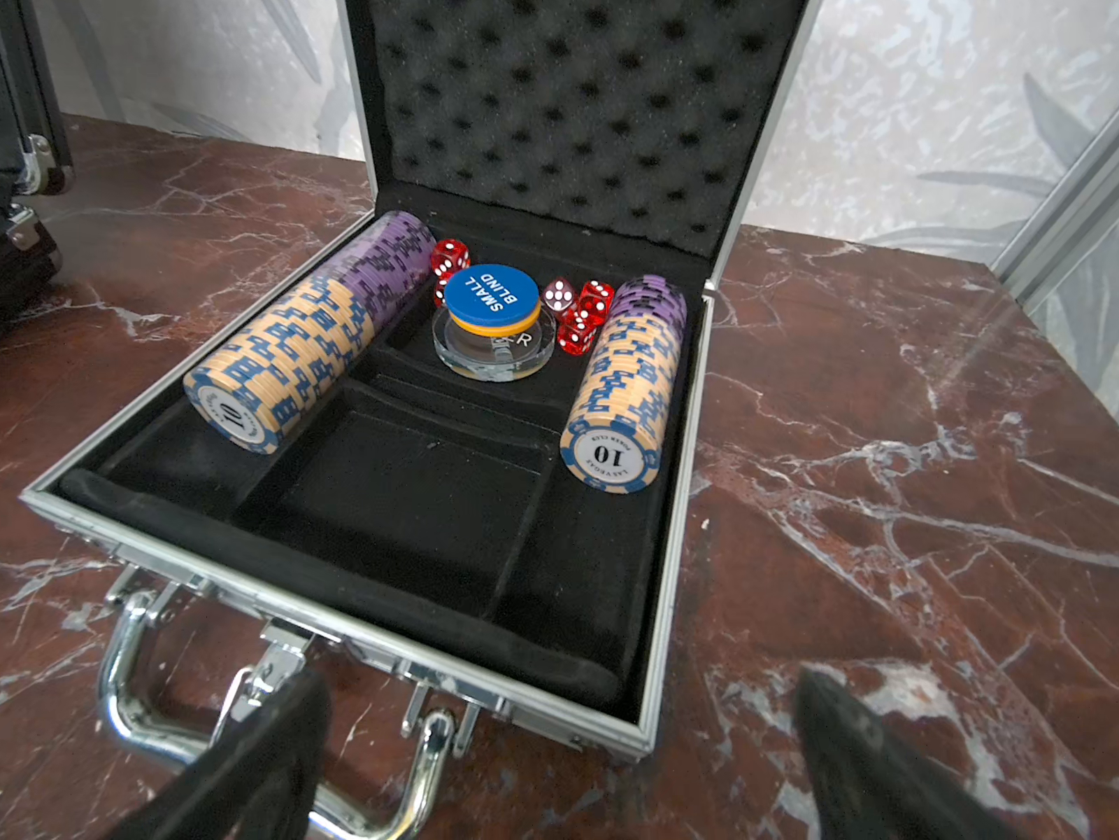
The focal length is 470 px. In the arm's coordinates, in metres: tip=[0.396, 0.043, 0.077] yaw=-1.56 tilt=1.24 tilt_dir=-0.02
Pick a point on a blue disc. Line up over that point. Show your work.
Blue disc: pixel (489, 292)
Where the gripper would land: (538, 769)
Gap right in the picture ~ -0.033 m
Gap up in the picture ~ 0.186 m
Picture right, in the arm's axes = (cos(yaw), sin(yaw)) = (cos(-1.56), sin(-1.56)) = (0.011, -1.000)
Picture up, in the arm's axes = (-sin(yaw), cos(yaw)) = (1.000, 0.011)
Move = gap right * picture right + gap up * picture up = -0.033 * (0.011, -1.000) + 0.186 * (1.000, 0.011) = (0.186, 0.035) m
Target = tip + move = (0.396, 0.043) + (0.186, 0.035) = (0.582, 0.078) m
Distance to move = sqrt(0.186**2 + 0.035**2) = 0.189 m
Lined up to begin with (within 0.02 m)? 0.189 >= 0.02, so no
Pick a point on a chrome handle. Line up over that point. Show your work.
Chrome handle: pixel (145, 730)
Where the gripper would land: (538, 769)
Gap right in the picture ~ -0.112 m
Gap up in the picture ~ 0.004 m
Picture right, in the arm's axes = (cos(yaw), sin(yaw)) = (cos(-1.56), sin(-1.56)) = (0.011, -1.000)
Picture up, in the arm's axes = (-sin(yaw), cos(yaw)) = (1.000, 0.011)
Move = gap right * picture right + gap up * picture up = -0.112 * (0.011, -1.000) + 0.004 * (1.000, 0.011) = (0.003, 0.112) m
Target = tip + move = (0.396, 0.043) + (0.003, 0.112) = (0.399, 0.155) m
Distance to move = sqrt(0.003**2 + 0.112**2) = 0.112 m
Lined up to begin with (within 0.02 m)? 0.112 >= 0.02, so no
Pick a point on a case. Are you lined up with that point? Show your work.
Case: pixel (568, 129)
Where the gripper would land: (538, 769)
Gap right in the picture ~ 0.002 m
Gap up in the picture ~ 0.236 m
Picture right, in the arm's axes = (cos(yaw), sin(yaw)) = (cos(-1.56), sin(-1.56)) = (0.011, -1.000)
Picture up, in the arm's axes = (-sin(yaw), cos(yaw)) = (1.000, 0.011)
Move = gap right * picture right + gap up * picture up = 0.002 * (0.011, -1.000) + 0.236 * (1.000, 0.011) = (0.236, 0.001) m
Target = tip + move = (0.396, 0.043) + (0.236, 0.001) = (0.632, 0.044) m
Distance to move = sqrt(0.236**2 + 0.001**2) = 0.236 m
Lined up (within 0.02 m)? 0.236 >= 0.02, so no
